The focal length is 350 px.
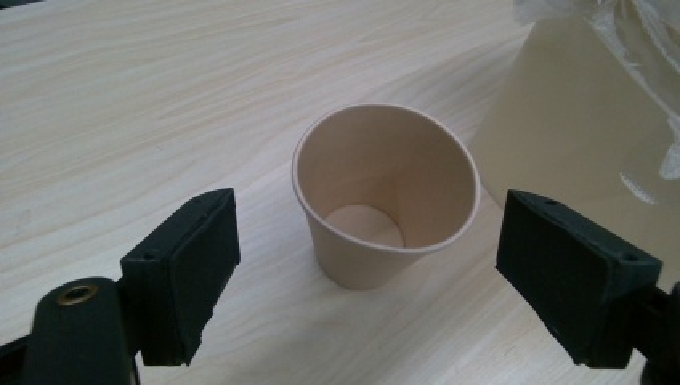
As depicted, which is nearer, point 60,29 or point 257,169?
point 257,169

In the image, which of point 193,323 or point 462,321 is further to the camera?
point 462,321

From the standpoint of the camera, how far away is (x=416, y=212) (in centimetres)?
19.2

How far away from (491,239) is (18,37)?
1.271 ft

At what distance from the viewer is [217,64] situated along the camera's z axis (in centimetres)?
27.8

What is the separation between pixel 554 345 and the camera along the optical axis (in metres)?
0.188

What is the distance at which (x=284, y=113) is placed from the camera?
0.258 meters

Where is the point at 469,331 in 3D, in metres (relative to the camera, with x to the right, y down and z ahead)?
(0.070, 0.075, 0.188)

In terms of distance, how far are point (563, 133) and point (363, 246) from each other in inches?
4.74

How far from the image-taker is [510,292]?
0.201 metres

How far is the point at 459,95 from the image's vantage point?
28.2cm

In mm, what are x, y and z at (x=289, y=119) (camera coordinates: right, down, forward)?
(-37, -54, 255)

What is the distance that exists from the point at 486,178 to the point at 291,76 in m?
0.167

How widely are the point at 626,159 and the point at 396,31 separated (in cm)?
23.0

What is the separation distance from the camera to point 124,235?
0.201m

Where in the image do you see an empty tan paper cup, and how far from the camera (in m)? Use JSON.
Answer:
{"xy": [385, 199], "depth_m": 0.209}

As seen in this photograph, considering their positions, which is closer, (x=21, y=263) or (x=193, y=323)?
(x=193, y=323)

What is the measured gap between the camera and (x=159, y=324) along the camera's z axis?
0.068 m

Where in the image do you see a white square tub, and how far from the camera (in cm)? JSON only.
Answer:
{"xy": [595, 121], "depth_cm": 15.1}
